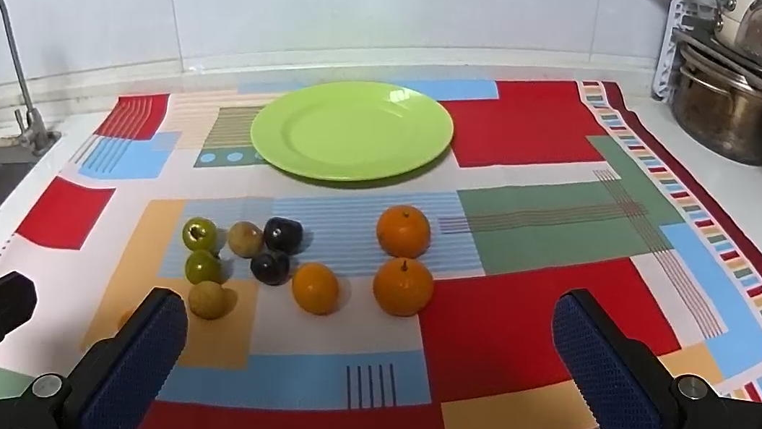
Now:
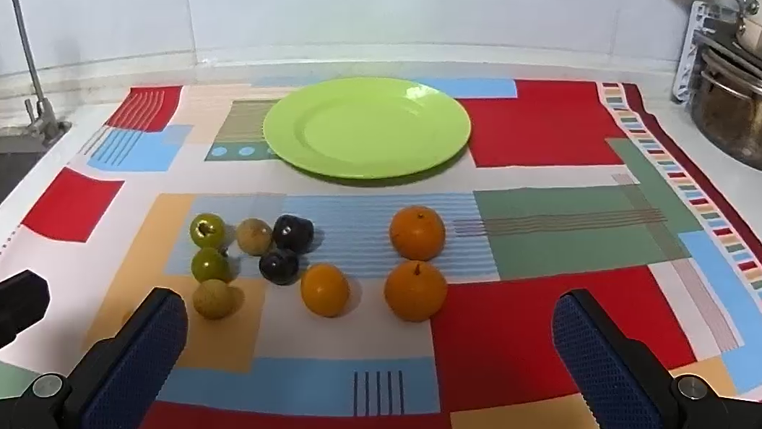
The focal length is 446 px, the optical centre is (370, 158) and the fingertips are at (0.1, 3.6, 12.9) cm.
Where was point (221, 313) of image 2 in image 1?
[215, 313]
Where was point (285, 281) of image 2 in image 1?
[277, 281]
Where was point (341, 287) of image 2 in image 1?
[332, 285]
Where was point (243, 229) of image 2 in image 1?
[234, 232]
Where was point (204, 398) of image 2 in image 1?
[201, 396]
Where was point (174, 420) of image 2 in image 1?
[172, 418]
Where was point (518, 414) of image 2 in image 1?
[508, 403]
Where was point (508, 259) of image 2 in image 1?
[492, 254]
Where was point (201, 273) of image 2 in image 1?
[194, 275]
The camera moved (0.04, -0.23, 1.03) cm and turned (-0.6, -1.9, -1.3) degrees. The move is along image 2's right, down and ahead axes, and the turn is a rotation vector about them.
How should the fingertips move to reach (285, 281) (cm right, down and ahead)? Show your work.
In image 1: (277, 281)
Lens distortion: small
With the camera's turn undone = (277, 281) rotated by (0.6, 1.9, 1.3) degrees = (290, 273)
Shift in y = 273 - 281 = -8 px, too small to triangulate
Estimated depth ~ 29.7 cm
Right of the camera ~ -5.9 cm
Down from the camera ~ 8.5 cm
From the fingertips = (right, down, depth) - fingertips = (-5.9, 8.5, 29.7) - (0.1, 3.6, 12.9) = (-6.0, 4.9, 16.8) cm
If I closed now, would that point be between the fingertips? no
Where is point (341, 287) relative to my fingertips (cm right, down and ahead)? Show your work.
In image 1: (332, 285)
Lens distortion: small
With the camera's turn undone = (332, 285) rotated by (0.6, 1.9, 1.3) degrees = (344, 279)
Shift in y = 279 - 287 = -8 px, too small to triangulate
Estimated depth ~ 27.2 cm
Right of the camera ~ -1.8 cm
Down from the camera ~ 8.1 cm
From the fingertips = (right, down, depth) - fingertips = (-1.8, 8.1, 27.2) - (0.1, 3.6, 12.9) = (-1.9, 4.5, 14.3) cm
If I closed now, would that point be between the fingertips? no
